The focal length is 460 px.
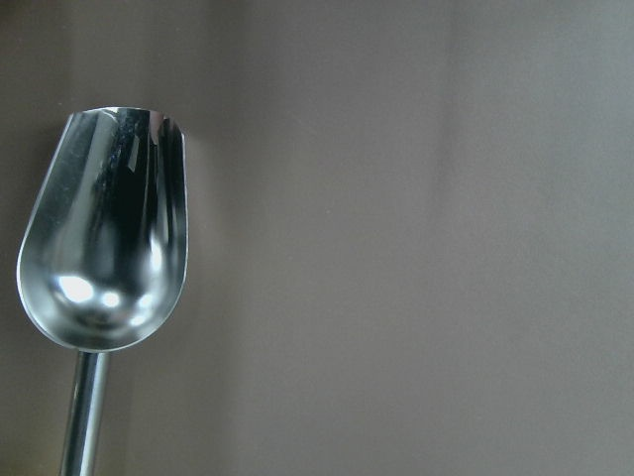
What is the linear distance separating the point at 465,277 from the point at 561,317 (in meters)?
0.07

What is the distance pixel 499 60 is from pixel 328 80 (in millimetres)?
112

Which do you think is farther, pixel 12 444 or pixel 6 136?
pixel 12 444

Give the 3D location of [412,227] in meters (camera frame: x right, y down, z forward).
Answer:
(0.064, -0.006, 0.310)

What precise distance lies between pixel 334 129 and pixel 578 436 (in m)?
0.28

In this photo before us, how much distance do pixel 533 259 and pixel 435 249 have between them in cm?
6.8

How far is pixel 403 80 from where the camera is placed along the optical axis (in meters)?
0.30

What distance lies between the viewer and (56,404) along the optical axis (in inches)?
12.77

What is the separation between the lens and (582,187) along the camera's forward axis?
30.8cm

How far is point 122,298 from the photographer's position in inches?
10.88

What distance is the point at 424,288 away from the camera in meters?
0.32

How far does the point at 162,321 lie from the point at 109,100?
0.15 m

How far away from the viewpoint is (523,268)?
31.5 centimetres

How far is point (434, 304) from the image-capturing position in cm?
31.8

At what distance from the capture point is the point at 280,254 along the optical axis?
31.2 centimetres

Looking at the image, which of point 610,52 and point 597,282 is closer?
point 610,52

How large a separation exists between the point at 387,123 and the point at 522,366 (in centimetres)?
19.5

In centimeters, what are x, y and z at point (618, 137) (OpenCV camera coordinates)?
(20.0, -6.6, 30.3)

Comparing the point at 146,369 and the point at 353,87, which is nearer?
the point at 353,87

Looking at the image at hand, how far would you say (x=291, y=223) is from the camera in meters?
0.31

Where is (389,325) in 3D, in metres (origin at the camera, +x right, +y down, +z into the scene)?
(0.050, 0.062, 0.319)
